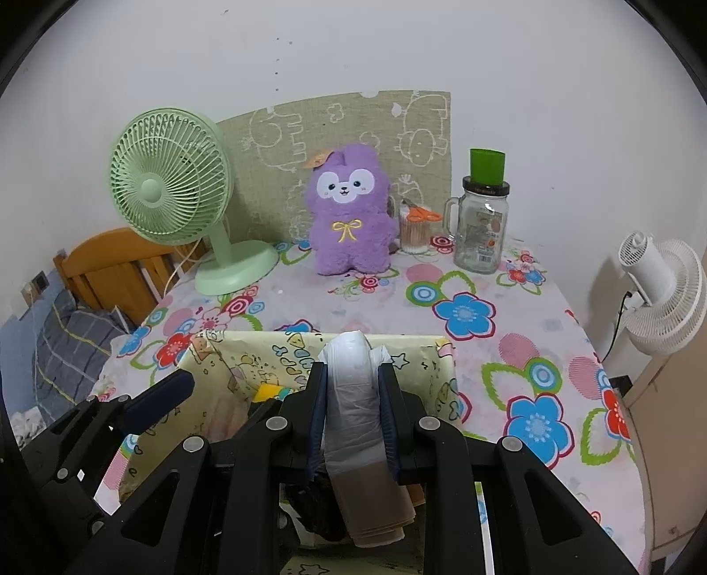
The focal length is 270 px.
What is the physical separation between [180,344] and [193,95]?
486mm

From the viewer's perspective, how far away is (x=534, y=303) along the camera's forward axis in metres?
0.324

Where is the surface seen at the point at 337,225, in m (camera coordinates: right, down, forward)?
(-0.021, -0.115, 0.395)

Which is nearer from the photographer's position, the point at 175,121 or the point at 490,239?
the point at 175,121

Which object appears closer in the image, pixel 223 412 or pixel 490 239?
pixel 223 412

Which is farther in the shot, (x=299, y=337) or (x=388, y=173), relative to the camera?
(x=388, y=173)

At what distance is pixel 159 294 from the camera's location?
685mm

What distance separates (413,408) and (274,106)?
522 millimetres

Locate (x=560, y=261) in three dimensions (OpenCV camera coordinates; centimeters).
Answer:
(49.0, -9.8, 49.5)

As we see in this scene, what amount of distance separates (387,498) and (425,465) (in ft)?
0.135

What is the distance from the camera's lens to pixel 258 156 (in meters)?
0.453

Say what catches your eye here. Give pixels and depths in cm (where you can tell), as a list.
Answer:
- white fan [662,291]
- soft white plastic-wrapped pack [353,389]: 10.9 cm

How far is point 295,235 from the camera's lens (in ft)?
1.822

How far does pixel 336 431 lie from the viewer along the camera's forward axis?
3.99 inches

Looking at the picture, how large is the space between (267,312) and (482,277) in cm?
32.6

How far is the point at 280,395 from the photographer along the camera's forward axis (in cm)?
20.4

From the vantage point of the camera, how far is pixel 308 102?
1.256 ft

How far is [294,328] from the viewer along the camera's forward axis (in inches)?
13.52
